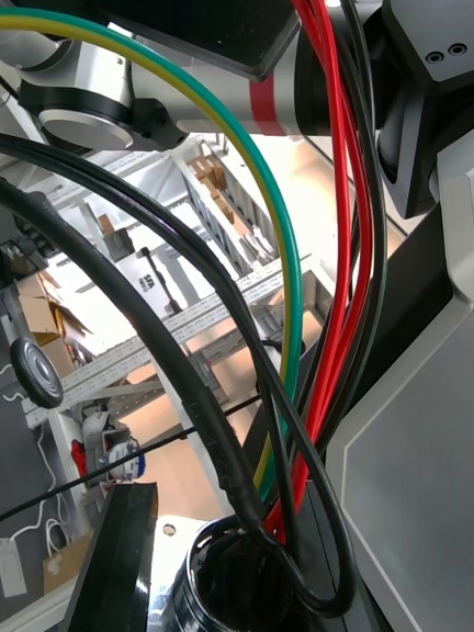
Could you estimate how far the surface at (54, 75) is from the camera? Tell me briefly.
Approximately 337 millimetres.
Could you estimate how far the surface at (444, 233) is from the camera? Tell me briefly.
Approximately 175 millimetres.
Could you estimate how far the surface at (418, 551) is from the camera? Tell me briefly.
Approximately 148 millimetres.
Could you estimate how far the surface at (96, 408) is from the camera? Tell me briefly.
Approximately 3024 millimetres.
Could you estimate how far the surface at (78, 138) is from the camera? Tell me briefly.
Approximately 391 millimetres.
